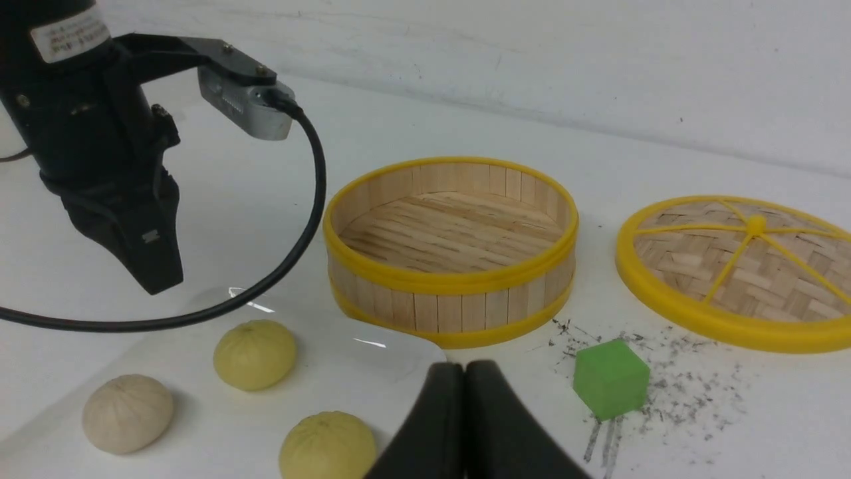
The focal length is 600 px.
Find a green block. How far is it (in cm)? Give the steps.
Position in the image: (613, 373)
Edge pixels: (575, 391), (648, 366)
Size in pixels = sqrt((648 - 575)^2 + (391 - 366)^2) = 77 px
Actual size ≈ 5.3 cm
Distance from the camera = focal length * actual size / size in pixels = 600 * 5.3 / 77 = 41.3 cm
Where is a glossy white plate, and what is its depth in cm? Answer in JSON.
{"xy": [362, 368], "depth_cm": 44.5}
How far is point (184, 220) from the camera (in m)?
0.665
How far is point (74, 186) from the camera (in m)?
0.301
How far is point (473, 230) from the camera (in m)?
0.570
